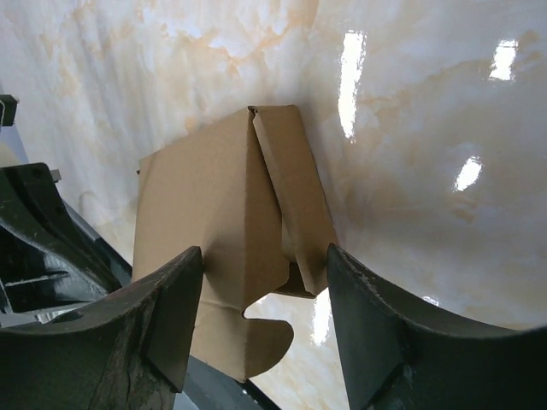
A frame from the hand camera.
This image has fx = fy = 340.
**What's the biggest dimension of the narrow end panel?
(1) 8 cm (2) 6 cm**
1

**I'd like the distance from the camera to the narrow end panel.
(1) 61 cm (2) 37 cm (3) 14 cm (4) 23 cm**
3

